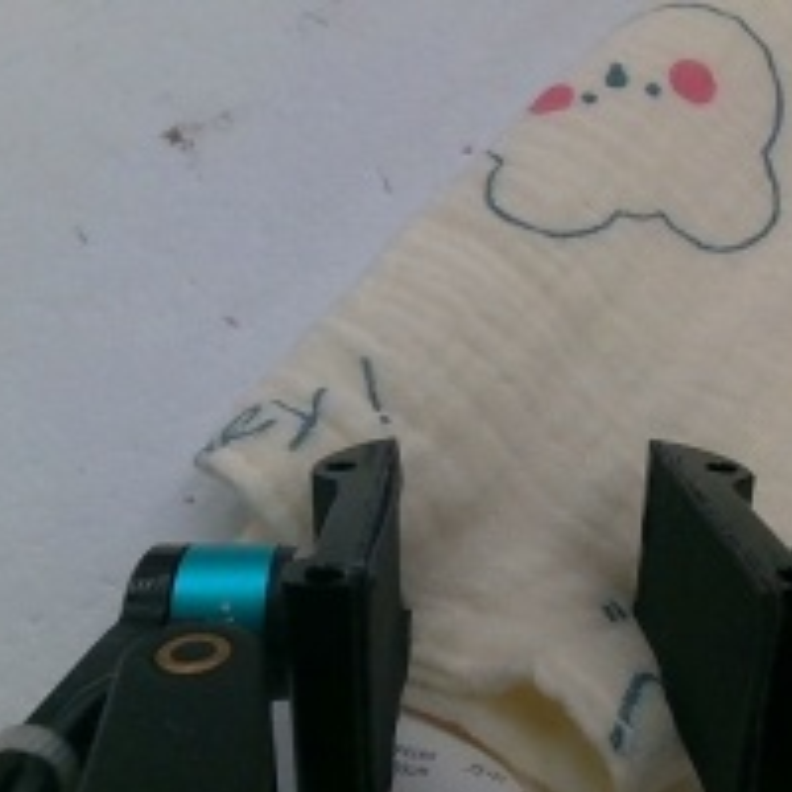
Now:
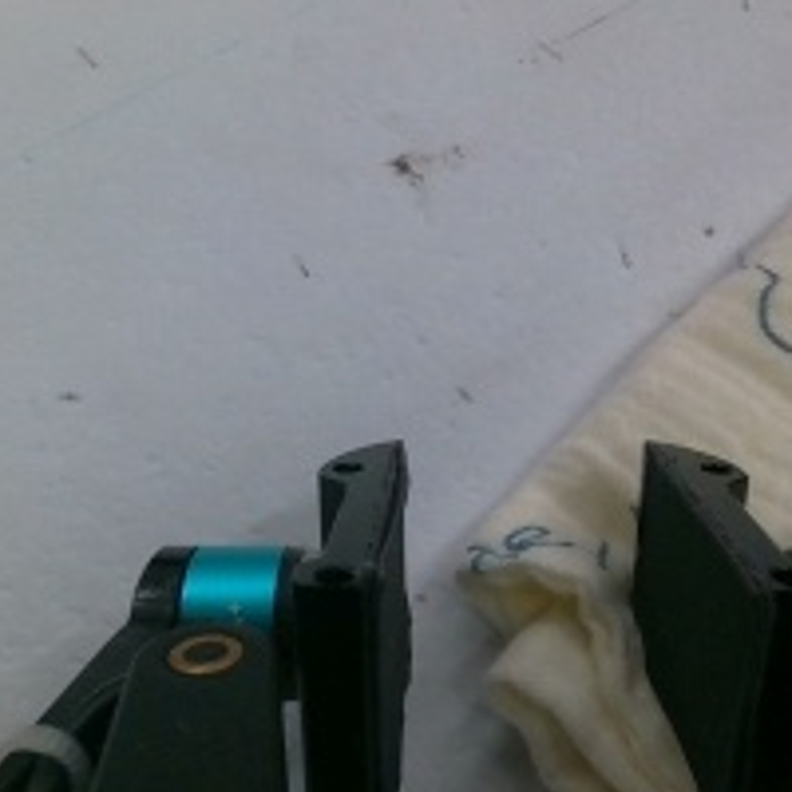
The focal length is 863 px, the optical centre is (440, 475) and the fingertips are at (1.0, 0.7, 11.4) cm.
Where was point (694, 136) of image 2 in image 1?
[452, 70]
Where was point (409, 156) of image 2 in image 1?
[181, 126]
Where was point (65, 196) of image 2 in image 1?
out of view
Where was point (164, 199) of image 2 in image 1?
out of view
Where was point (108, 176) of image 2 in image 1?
out of view
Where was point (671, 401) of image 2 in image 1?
[405, 274]
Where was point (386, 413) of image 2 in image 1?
[159, 348]
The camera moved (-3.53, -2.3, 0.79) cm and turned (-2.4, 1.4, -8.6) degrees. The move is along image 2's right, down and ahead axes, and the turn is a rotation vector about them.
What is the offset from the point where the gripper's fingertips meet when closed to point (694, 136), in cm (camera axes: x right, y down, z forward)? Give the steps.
Same point in image 1: (452, 70)
Lens distortion: small
With the camera's turn undone = (452, 70) rotated by (2.4, -1.4, 8.6) degrees = (495, 30)
Disparity in x = 495 - 694 = -199 px
Pixels from centre = 495 - 440 = 55 px
Depth = (focal length * move right - pixels from centre * move ahead) / disparity = (863 * (-3.53) - 55 * 0.79) / (-199) = (-3046.39 - 43.45) / (-199) = -3089.84 / (-199) = 15.5 cm
Right of the camera = (x - centre x) * depth / focal length = (694 - 440) * 15.5 / 863 = 4.6 cm
Down from the camera = (y - centre y) * depth / focal length = (136 - 475) * 15.5 / 863 = -6.1 cm
Offset = (right, down, depth) - fingertips = (4.6, -6.1, 15.5) - (1.0, 0.7, 11.4) = (3.6, -6.8, 4.1) cm
Would closing now pinch that exact spot? no
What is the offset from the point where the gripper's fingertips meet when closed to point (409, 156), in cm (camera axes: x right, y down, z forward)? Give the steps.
Same point in image 1: (181, 126)
Lens distortion: small
With the camera's turn undone = (181, 126) rotated by (2.4, -1.4, 8.6) degrees = (212, 43)
Disparity in x = 212 - 409 = -197 px
Pixels from centre = 212 - 440 = -228 px
Depth = (focal length * move right - pixels from centre * move ahead) / disparity = (863 * (-3.53) - (-228) * 0.79) / (-197) = (-3046.39 - (-180.12)) / (-197) = -2866.27 / (-197) = 14.5 cm
Right of the camera = (x - centre x) * depth / focal length = (409 - 440) * 14.5 / 863 = -0.5 cm
Down from the camera = (y - centre y) * depth / focal length = (156 - 475) * 14.5 / 863 = -5.4 cm
Offset = (right, down, depth) - fingertips = (-0.5, -5.4, 14.5) - (1.0, 0.7, 11.4) = (-1.5, -6.1, 3.1) cm
Would closing now pinch that exact spot? no
